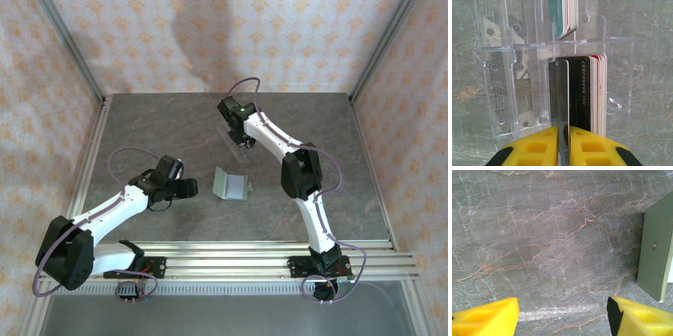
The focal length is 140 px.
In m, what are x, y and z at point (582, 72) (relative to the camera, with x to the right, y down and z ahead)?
(0.012, -0.006, 0.082)

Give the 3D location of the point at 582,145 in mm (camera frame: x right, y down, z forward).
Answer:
(9, 32, 68)

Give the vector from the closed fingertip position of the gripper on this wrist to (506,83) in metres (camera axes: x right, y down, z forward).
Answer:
(-0.066, -0.033, 0.060)

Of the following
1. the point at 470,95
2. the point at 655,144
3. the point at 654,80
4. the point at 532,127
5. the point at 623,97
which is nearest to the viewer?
the point at 470,95

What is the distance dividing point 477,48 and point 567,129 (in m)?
0.123

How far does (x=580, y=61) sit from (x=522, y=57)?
0.311 feet

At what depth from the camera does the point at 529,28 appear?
0.154m

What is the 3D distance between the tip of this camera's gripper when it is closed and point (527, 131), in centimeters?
9.5

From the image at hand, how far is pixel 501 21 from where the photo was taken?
0.142 m

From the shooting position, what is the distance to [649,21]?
22.4 centimetres

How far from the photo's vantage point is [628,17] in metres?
0.206

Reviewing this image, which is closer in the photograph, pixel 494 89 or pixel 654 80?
pixel 494 89

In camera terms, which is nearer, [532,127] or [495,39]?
[495,39]

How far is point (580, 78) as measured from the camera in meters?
0.084

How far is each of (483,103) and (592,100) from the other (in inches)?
4.94

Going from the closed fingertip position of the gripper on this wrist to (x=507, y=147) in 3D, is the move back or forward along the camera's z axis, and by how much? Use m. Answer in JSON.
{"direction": "back", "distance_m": 0.030}

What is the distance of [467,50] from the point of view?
135 millimetres

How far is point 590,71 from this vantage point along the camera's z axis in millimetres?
78

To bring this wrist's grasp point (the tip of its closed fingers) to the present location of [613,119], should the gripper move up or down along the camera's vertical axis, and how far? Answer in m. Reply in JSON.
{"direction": "down", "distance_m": 0.028}

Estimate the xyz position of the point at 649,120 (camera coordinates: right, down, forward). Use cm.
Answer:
(16.8, 7.7, 26.3)

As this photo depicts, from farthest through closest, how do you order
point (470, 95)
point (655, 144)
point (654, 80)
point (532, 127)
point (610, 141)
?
point (655, 144) → point (654, 80) → point (532, 127) → point (470, 95) → point (610, 141)

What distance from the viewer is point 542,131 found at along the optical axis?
8.1cm

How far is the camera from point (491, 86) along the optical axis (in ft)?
0.484

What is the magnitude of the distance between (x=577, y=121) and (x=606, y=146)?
0.027 m

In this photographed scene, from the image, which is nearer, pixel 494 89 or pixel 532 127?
pixel 494 89

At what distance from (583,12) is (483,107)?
168mm
